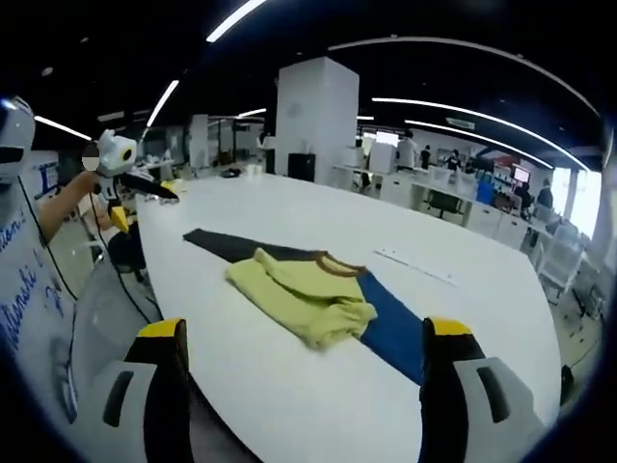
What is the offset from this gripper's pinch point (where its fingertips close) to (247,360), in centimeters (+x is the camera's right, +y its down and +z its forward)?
(-10.2, 14.6, 14.1)

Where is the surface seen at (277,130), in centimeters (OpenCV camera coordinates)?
(-49.0, -179.1, 325.9)

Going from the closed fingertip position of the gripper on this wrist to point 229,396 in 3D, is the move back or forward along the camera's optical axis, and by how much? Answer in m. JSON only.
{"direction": "forward", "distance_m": 0.076}

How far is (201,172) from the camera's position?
465.9 centimetres

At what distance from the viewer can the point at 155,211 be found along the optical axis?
84.7 centimetres

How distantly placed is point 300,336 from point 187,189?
1345mm

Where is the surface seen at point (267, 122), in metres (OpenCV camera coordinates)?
(-0.720, -2.121, 3.471)

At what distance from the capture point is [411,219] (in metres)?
0.886

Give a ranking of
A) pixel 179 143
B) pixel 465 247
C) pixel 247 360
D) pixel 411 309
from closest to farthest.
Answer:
pixel 247 360 < pixel 411 309 < pixel 465 247 < pixel 179 143

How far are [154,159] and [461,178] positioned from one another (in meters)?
6.712

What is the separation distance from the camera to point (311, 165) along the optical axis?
114.68 inches

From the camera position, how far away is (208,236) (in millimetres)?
630

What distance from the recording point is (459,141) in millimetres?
4642

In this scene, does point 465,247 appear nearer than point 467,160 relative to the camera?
Yes

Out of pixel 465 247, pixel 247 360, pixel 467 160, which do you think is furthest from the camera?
pixel 467 160

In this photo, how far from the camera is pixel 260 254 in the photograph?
0.508m

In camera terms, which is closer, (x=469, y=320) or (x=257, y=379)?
(x=257, y=379)

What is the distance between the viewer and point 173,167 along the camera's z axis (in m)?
4.757

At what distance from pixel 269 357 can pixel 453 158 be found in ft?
20.256

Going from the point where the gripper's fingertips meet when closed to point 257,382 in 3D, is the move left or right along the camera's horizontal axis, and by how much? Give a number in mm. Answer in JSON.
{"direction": "left", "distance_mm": 80}

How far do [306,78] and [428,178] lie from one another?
2351mm

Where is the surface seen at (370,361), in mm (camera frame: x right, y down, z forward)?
(107, 209, 273)

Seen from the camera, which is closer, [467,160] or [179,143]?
[467,160]

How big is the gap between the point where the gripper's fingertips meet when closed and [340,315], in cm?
23.9

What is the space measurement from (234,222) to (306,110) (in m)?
2.746

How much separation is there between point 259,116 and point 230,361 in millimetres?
6591

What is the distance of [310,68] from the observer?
95.90 inches
